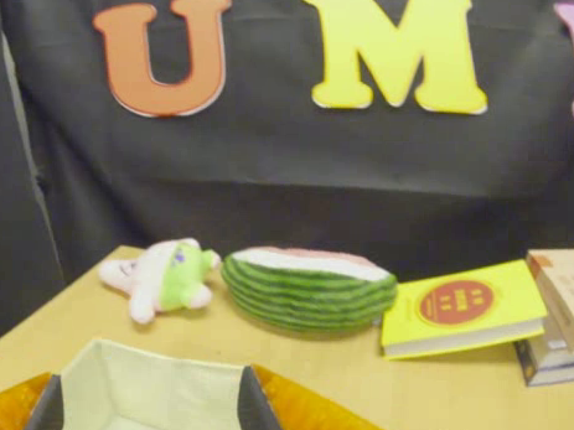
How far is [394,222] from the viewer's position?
81.4 centimetres

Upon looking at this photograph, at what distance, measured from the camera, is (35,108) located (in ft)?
2.74

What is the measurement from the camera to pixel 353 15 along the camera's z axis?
0.68m

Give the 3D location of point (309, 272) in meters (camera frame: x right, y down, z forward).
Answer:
(0.036, 0.095, 0.592)

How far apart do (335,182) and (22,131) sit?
0.79 meters

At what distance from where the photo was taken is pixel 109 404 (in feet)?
1.31

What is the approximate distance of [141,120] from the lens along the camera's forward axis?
0.83m

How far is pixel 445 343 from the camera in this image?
554 millimetres

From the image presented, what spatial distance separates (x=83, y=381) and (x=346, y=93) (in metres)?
0.69

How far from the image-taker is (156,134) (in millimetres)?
835

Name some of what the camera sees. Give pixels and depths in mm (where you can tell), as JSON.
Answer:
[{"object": "plush toy", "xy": [163, 275], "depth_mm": 652}, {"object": "yellow book", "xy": [460, 307], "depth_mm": 592}, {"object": "watermelon-slice cushion", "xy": [309, 288], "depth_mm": 590}, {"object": "desk", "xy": [454, 409]}]

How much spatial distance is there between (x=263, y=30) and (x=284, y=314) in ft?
1.97

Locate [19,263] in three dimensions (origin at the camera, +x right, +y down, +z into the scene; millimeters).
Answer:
(-694, 153, 875)

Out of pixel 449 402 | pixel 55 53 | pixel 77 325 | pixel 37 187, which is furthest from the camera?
pixel 37 187

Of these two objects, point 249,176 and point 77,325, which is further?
point 249,176

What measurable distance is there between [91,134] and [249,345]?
65.3 centimetres

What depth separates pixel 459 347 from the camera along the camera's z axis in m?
0.55

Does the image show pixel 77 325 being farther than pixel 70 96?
No
